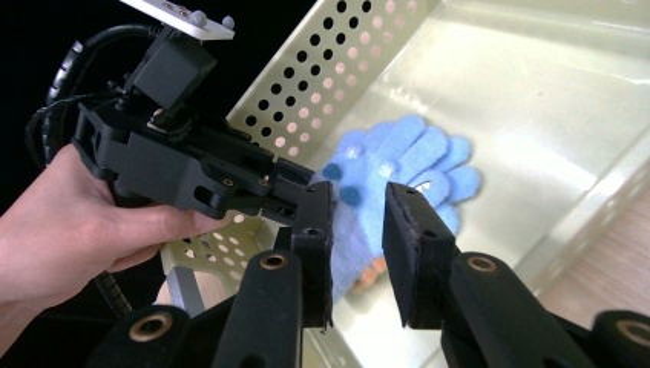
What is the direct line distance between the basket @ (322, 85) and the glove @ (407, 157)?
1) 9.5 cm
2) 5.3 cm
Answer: 1
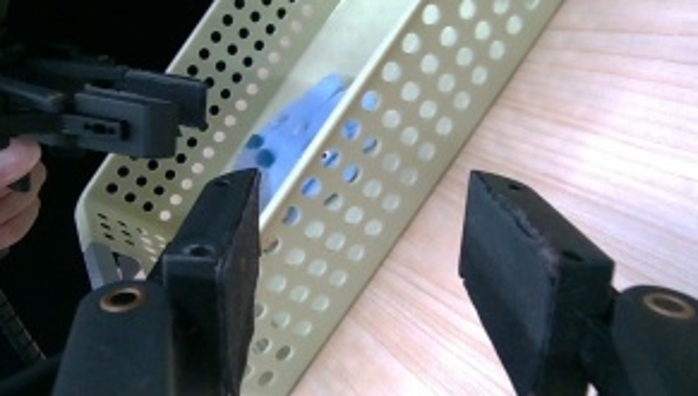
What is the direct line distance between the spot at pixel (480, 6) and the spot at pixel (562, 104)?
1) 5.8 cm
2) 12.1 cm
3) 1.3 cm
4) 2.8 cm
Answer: 1
